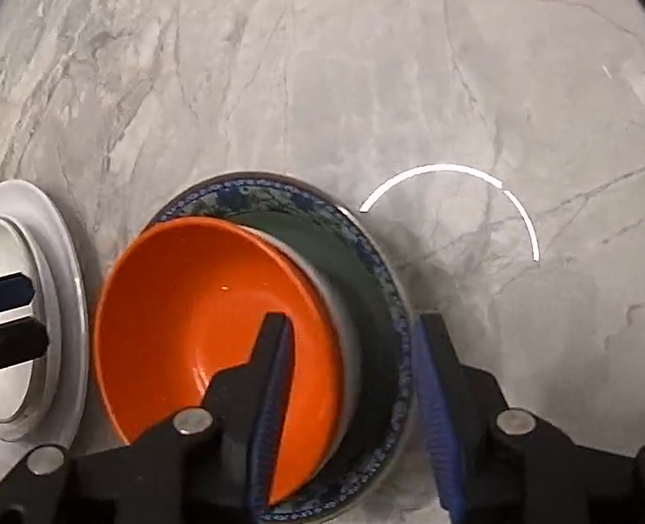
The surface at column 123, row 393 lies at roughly 7.8 inches from the camera.
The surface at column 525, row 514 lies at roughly 2.4 inches from the camera.
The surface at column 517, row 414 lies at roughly 3.2 inches from the camera.
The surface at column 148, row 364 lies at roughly 8.1 inches from the camera.
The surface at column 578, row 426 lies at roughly 7.2 inches from the camera.
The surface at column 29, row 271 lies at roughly 11.1 inches from the camera.
